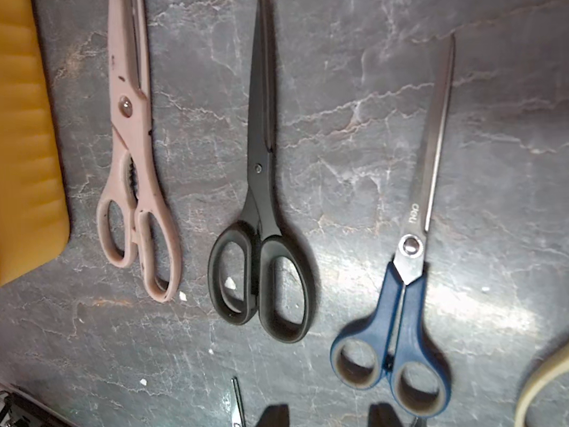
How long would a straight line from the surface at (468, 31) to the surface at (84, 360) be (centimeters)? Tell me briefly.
The straight-line distance between the surface at (468, 31) and the surface at (84, 360) is 41.1 cm.
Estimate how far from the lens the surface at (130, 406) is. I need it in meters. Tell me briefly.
Relative to the camera, the surface at (130, 406) sits at a depth of 0.358 m.
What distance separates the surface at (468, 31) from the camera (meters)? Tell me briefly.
In this image, the depth of the surface at (468, 31) is roughly 0.135 m.
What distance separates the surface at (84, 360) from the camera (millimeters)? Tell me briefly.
Along the camera's viewing axis, the surface at (84, 360) is 375 mm out.
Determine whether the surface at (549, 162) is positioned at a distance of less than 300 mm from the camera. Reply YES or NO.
YES
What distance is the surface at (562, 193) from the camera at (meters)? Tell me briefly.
The depth of the surface at (562, 193) is 0.132 m.
